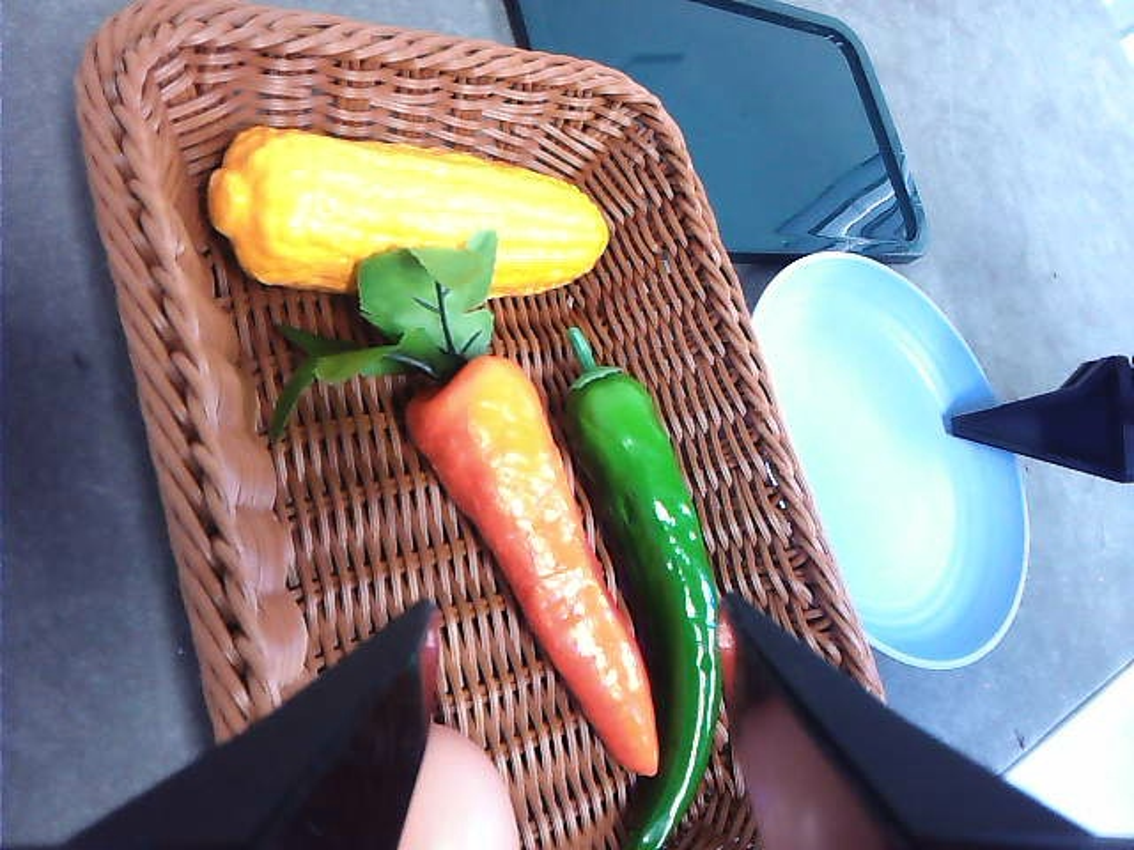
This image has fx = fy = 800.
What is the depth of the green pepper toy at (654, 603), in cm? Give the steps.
Physical span ≈ 14.7 cm
Endpoints: (623, 371), (683, 815)
Span in pixels = √((683 − 623)² + (815 − 371)²) = 448 px
Depth = focal length × physical span ÷ span in pixels = 800 × 14.7 ÷ 448 = 26.2 cm
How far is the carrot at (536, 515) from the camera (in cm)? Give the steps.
Physical span ≈ 12.2 cm
Endpoints: (452, 379), (651, 699)
Span in pixels = √((651 − 452)² + (699 − 379)²) = 377 px
Depth = focal length × physical span ÷ span in pixels = 800 × 12.2 ÷ 377 = 25.9 cm
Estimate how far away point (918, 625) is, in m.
0.383
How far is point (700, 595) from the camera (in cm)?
27.2
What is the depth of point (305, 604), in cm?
22.9
